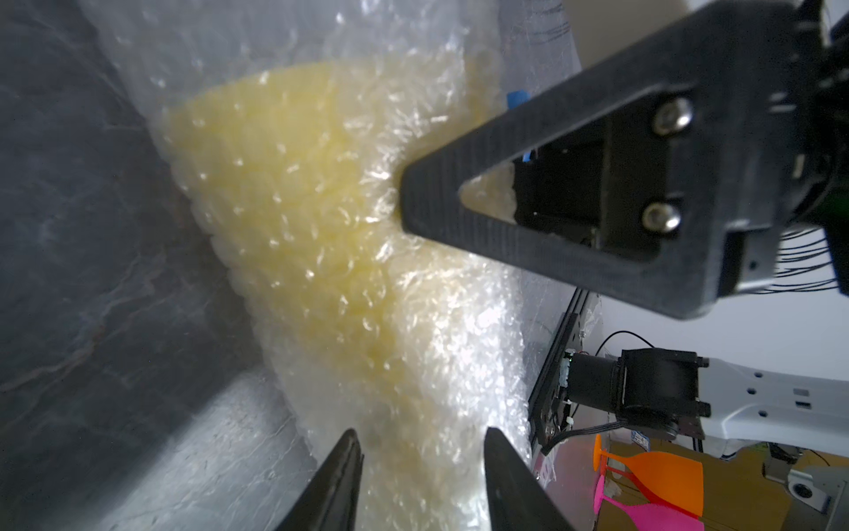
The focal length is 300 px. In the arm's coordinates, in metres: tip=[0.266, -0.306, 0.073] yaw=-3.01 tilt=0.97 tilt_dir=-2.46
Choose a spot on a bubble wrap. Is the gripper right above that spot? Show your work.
Bubble wrap: at (290, 100)
Spot straight below the gripper: (421, 436)
Gap right in the picture ≈ -0.041 m
Gap up in the picture ≈ 0.084 m
Picture right, in the arm's axes = (cos(yaw), sin(yaw)) = (cos(-3.01), sin(-3.01)) = (-0.991, -0.131)
Picture up, in the arm's axes = (-sin(yaw), cos(yaw)) = (0.131, -0.991)
Move = gap right × picture right + gap up × picture up = -0.041 × (-0.991, -0.131) + 0.084 × (0.131, -0.991) = (0.052, -0.078) m
Target = tip + move = (0.266, -0.306) + (0.052, -0.078) = (0.318, -0.384) m
Distance to move = √(0.052² + (-0.078)²) = 0.094 m
Lined up (within 0.02 m)? 0.094 ≥ 0.02, so no
